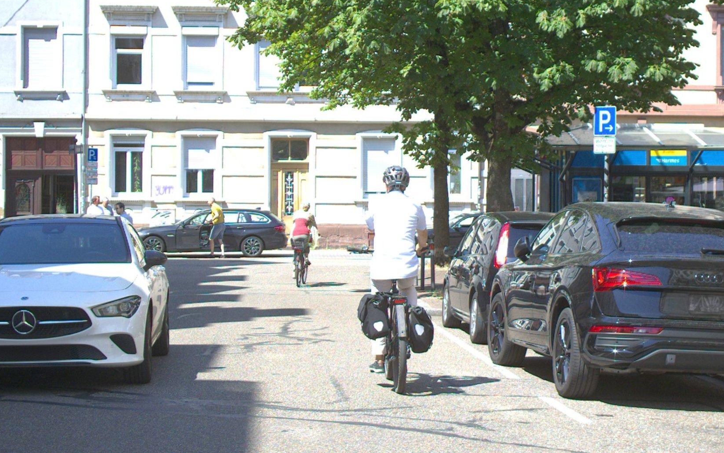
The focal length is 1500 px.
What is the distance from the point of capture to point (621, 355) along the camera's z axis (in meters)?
11.5

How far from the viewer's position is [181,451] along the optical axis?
905 centimetres

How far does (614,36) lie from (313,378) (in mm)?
11209

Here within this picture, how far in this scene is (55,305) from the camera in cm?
1175

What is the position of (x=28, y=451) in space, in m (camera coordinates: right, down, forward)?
(-2.05, 1.37, 9.29)

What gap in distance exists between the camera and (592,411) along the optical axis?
1155 cm

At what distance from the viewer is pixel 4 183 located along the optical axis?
164 ft

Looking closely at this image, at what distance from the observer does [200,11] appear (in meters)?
50.2

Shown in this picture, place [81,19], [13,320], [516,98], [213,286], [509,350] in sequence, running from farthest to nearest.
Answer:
[81,19] > [213,286] > [516,98] > [509,350] > [13,320]

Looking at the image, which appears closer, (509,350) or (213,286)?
(509,350)

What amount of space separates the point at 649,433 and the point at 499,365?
477 centimetres

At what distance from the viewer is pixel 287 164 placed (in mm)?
50693

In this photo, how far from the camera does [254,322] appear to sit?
66.1 ft

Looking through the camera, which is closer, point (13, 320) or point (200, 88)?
point (13, 320)

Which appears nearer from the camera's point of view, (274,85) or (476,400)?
(476,400)

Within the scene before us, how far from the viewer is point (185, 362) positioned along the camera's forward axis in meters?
14.7

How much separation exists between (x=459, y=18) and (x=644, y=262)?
10.1 meters

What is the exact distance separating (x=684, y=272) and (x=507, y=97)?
13184 mm

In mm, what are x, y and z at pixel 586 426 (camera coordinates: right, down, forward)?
(1565, 1389, 10485)

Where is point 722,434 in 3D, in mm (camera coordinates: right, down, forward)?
(2527, 1445, 10498)

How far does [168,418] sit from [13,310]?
6.40 feet

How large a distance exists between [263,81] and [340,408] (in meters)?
39.7

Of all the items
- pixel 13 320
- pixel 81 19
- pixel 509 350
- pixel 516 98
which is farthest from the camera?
pixel 81 19
